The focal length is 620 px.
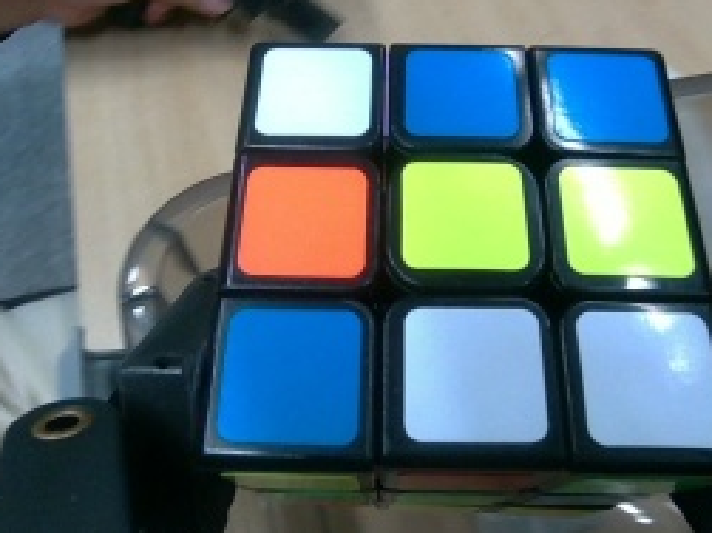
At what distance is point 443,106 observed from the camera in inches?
3.41

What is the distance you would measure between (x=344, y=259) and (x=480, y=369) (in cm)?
2.2

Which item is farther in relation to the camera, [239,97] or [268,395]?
[239,97]

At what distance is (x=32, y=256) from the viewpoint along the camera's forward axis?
1.094 m

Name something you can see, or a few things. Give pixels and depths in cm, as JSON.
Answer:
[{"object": "scrambled colour cube", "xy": [466, 242], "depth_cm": 7.8}]

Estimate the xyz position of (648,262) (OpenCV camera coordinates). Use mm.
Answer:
(37, -1, 76)

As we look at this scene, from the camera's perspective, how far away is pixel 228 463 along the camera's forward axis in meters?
0.069

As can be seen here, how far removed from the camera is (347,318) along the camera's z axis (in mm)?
75

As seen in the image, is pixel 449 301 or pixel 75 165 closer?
pixel 449 301

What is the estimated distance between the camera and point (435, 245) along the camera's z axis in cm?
7.8

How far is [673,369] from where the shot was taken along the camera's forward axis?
7.1cm

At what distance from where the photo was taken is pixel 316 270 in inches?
3.05

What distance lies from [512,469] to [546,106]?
50 millimetres

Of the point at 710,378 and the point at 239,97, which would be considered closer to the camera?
the point at 710,378

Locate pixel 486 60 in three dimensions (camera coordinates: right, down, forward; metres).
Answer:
(0.019, -0.030, 0.090)

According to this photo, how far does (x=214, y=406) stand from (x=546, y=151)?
54 millimetres

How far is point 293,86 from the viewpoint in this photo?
89 mm
